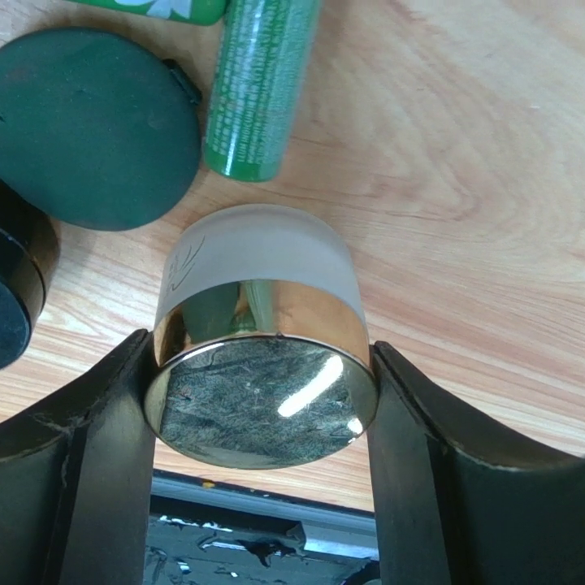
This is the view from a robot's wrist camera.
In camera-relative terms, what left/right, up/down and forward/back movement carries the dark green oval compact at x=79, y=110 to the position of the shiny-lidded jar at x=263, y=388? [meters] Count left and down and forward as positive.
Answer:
(-0.040, 0.062, 0.004)
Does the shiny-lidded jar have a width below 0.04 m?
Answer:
No
